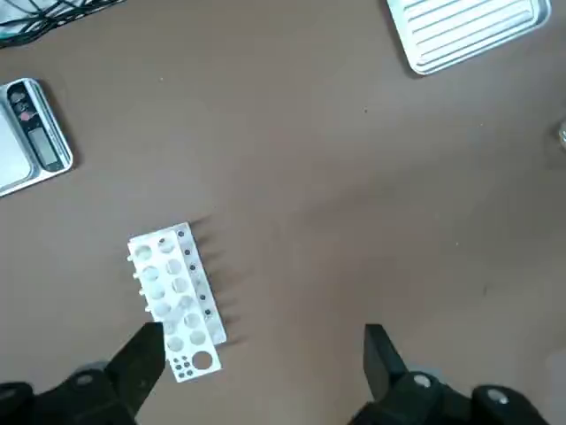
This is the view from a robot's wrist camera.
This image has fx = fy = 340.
> I need the actual distance from the spot at pixel (445, 251) to the spot at pixel (231, 328), not the on-screen one. Use m.
Approximately 0.409 meters
> Let me know the depth of the spot at pixel (462, 303). Use m.
Approximately 0.634 meters
> I'd like to know the distance between the spot at pixel (447, 70) and the spot at pixel (187, 116). Use m.
Approximately 0.443 meters
> From this vantage point, how far off is the spot at pixel (231, 328) in m?
Approximately 0.607 meters
> Depth estimate for the spot at pixel (445, 251), please. Use m.
Approximately 0.619 meters
